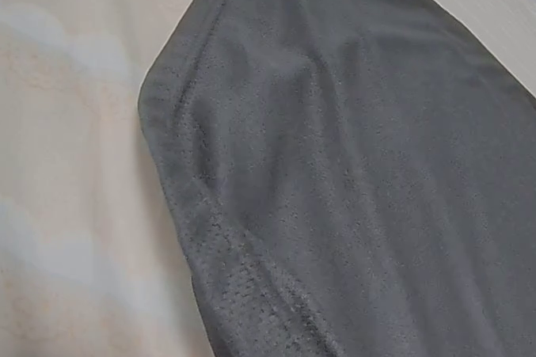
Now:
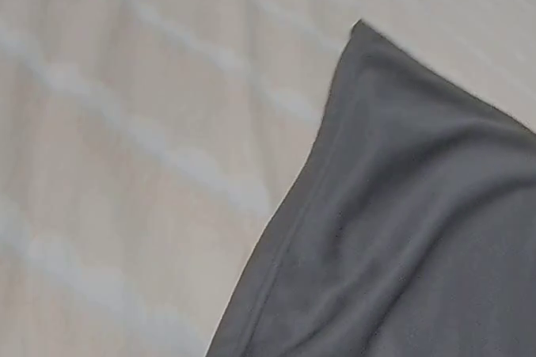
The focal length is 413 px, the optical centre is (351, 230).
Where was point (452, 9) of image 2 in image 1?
out of view
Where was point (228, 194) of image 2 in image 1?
[73, 54]
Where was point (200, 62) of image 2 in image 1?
out of view
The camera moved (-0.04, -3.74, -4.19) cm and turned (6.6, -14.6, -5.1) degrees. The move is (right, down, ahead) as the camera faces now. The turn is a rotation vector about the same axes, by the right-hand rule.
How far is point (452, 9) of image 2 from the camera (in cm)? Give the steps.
Same point in image 1: out of view, so can't triangulate
Depth: about 43.4 cm
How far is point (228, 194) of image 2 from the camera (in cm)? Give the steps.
Same point in image 1: (73, 54)
Lens distortion: too large to triangulate
Depth: about 19.5 cm
